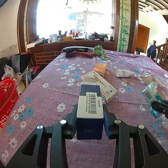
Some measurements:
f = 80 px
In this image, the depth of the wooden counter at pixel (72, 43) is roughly 815 millimetres.
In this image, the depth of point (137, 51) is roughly 3420 millimetres.
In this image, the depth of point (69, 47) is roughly 623 millimetres.
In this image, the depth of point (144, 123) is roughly 129 millimetres.
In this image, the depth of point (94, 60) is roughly 446 millimetres.
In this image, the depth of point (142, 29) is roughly 2847 millimetres.
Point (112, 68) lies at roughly 367 millimetres from the camera.
